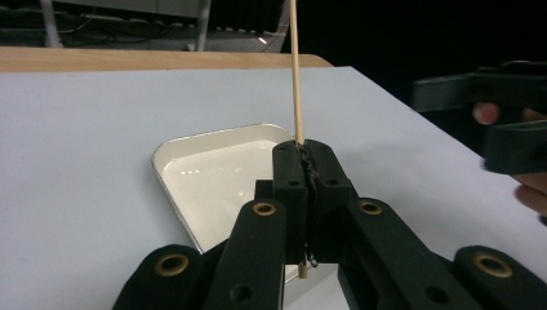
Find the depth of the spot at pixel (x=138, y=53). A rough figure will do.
Approx. 42 cm
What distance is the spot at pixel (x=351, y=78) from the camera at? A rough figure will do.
Approx. 55 cm
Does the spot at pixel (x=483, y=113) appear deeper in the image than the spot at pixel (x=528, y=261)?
No
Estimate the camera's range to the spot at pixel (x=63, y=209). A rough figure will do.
Approx. 19 cm
